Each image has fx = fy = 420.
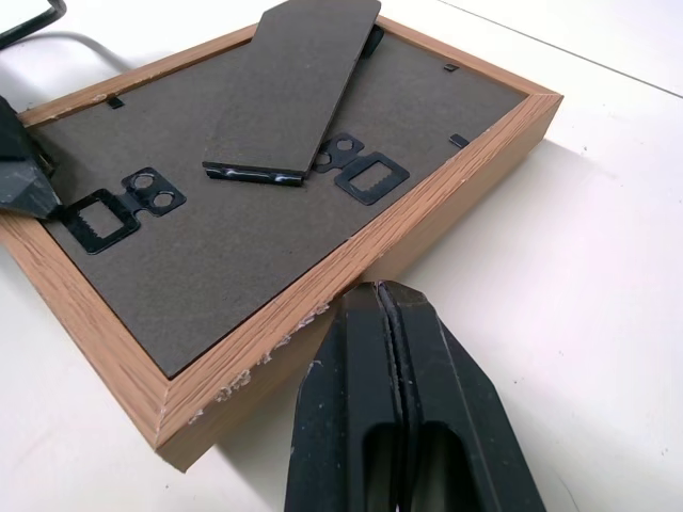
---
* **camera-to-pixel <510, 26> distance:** 26.3 centimetres
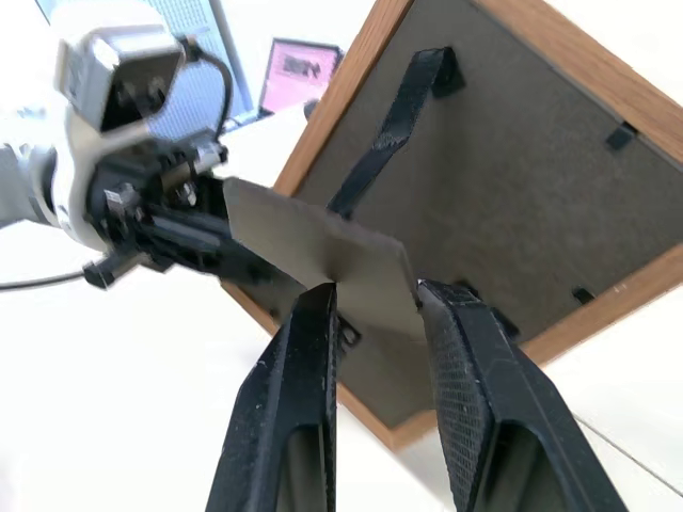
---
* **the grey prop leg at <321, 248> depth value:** 9.2 centimetres
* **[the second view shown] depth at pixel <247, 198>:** 9.7 centimetres
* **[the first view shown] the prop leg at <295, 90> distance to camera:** 14.1 centimetres
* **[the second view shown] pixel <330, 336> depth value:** 7.3 centimetres
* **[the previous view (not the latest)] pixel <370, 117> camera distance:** 14.0 centimetres
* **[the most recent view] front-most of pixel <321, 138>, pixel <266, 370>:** Pixel <266, 370>
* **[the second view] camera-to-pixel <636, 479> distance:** 23.5 centimetres
